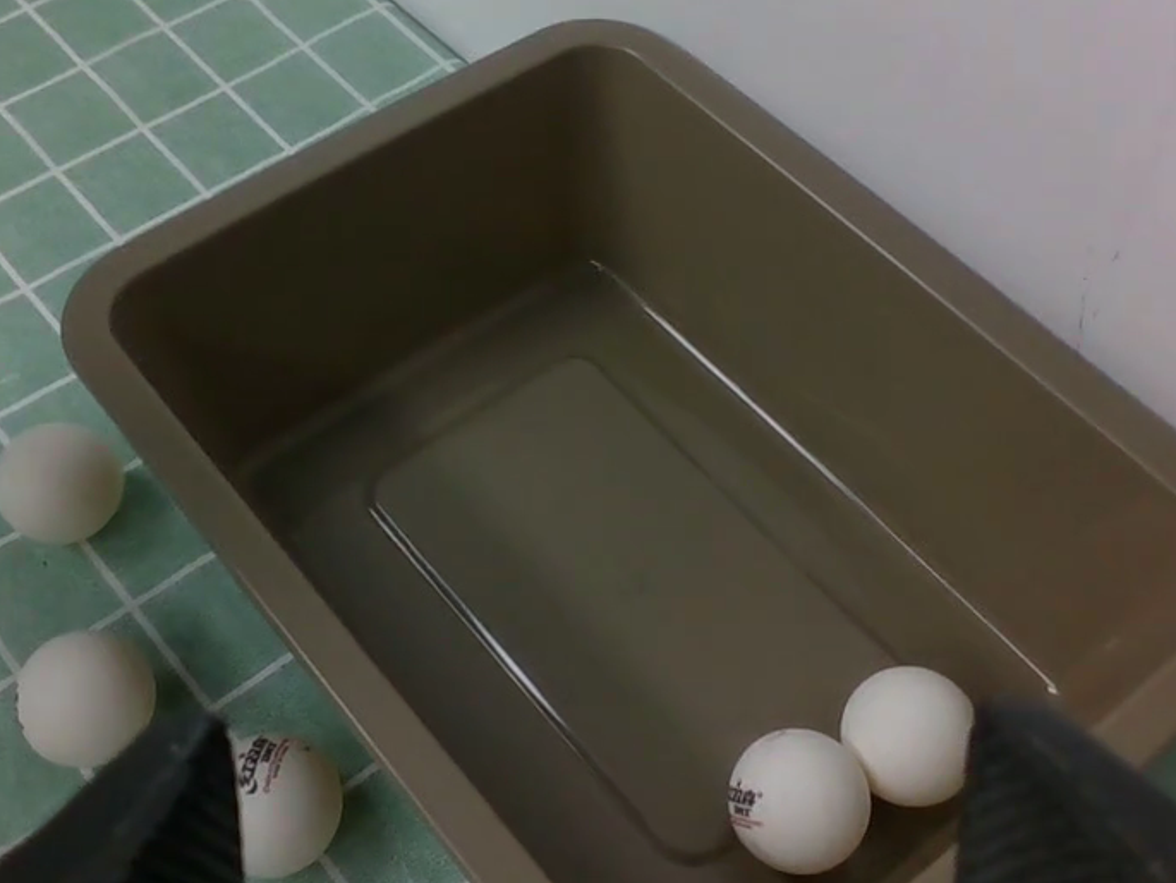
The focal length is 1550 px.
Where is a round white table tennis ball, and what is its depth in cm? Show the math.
Location: (799, 799)
Edges: (800, 729), (800, 873)
Span in the image = 873 - 729 = 144 px
Physical span: about 3.9 cm
Depth = focal length * physical span / span in the image = 1550 * 3.9 / 144 = 42.0 cm
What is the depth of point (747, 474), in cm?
53.6
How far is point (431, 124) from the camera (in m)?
0.519
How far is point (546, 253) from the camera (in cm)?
58.7
